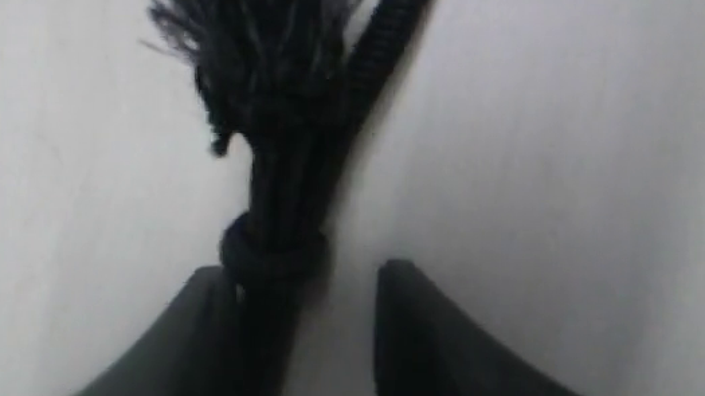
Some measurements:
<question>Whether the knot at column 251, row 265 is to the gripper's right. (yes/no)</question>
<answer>No</answer>
